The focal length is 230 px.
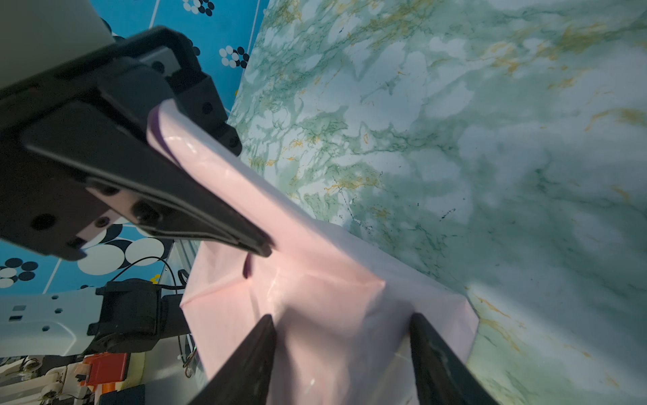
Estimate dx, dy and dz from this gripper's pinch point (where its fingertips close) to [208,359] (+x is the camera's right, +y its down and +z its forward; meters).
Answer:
(-0.068, 0.028, 0.021)

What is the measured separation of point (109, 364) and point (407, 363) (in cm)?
74.6

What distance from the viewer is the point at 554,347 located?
0.423ft

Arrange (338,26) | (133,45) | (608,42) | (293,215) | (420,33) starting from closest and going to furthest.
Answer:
(293,215), (133,45), (608,42), (420,33), (338,26)

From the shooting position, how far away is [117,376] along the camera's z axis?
19.97 inches

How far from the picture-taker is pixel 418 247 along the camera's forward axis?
0.624 feet

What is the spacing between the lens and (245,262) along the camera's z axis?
0.375 feet

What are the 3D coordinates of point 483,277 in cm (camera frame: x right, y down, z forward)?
(9.7, 5.3, 15.7)

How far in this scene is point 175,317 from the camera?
36.2 cm

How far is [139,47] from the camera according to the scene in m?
0.104

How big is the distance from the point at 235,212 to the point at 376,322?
63 mm

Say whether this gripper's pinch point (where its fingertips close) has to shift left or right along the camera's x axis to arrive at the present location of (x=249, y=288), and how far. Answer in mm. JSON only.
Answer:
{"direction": "left", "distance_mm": 44}

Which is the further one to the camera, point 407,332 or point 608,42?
point 608,42

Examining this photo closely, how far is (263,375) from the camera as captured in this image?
0.264 feet

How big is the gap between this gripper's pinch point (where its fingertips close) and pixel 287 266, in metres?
0.032

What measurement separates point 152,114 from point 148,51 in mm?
50

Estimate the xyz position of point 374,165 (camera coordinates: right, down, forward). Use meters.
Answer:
(0.034, -0.030, 0.236)

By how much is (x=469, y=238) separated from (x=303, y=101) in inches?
11.35

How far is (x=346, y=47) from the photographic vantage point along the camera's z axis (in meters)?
0.304

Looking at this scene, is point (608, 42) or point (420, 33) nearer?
point (608, 42)

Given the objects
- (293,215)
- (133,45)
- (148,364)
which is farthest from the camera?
(148,364)

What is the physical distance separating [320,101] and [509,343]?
30.6cm

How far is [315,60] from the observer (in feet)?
1.138

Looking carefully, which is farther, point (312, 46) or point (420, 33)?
point (312, 46)

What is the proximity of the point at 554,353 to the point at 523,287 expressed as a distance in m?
0.034

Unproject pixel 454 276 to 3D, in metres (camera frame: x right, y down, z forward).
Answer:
(0.083, 0.056, 0.169)

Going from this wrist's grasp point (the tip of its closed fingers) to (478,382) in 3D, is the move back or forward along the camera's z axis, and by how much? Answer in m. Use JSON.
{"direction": "back", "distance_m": 0.035}
